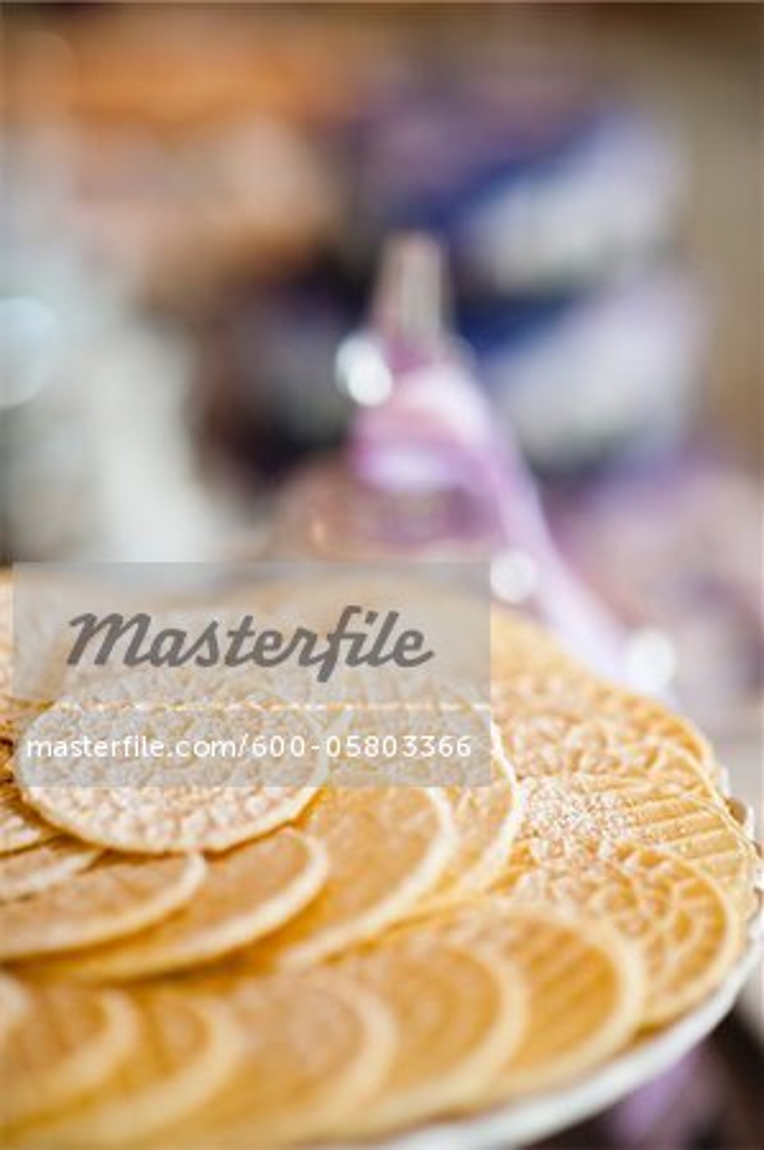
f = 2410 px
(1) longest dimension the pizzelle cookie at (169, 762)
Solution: 4.8 inches
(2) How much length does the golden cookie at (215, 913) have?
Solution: 4.2 inches
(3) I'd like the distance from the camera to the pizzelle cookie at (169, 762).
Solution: 37.4 inches
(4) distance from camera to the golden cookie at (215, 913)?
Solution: 33.6 inches
